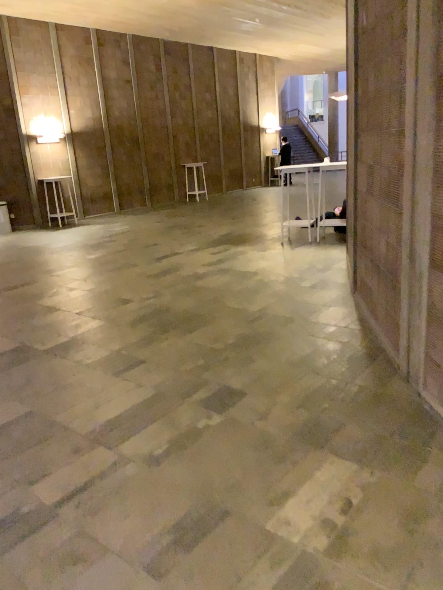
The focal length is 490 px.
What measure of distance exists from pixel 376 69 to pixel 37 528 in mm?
3399

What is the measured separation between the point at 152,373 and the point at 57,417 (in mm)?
747

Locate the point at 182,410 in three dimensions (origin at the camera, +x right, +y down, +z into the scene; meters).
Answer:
(-0.23, 0.75, 3.01)

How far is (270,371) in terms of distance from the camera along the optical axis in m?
3.45

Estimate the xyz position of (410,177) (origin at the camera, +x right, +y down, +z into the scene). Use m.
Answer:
(1.06, -0.62, 2.75)

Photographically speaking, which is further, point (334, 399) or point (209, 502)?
point (334, 399)

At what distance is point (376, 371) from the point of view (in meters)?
3.33

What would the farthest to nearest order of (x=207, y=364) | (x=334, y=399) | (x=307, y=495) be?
(x=207, y=364) → (x=334, y=399) → (x=307, y=495)

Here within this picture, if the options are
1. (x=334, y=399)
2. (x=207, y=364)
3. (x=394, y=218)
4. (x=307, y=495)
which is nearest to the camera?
(x=307, y=495)

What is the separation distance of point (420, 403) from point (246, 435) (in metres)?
1.04

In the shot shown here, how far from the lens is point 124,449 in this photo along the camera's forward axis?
265cm

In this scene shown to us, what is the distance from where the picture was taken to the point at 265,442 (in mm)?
2621

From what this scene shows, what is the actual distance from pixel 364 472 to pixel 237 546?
0.73 m

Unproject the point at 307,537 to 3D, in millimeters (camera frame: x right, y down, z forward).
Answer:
(347, 999, 1970)

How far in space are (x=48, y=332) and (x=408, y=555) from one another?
11.8ft

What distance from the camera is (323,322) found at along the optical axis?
14.0 feet

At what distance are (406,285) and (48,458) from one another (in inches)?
89.3

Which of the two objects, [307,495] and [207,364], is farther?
[207,364]

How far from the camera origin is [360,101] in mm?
3629

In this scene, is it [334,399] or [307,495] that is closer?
[307,495]

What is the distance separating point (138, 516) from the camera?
7.07 feet

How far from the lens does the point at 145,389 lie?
3.31m

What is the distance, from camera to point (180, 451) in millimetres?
2596
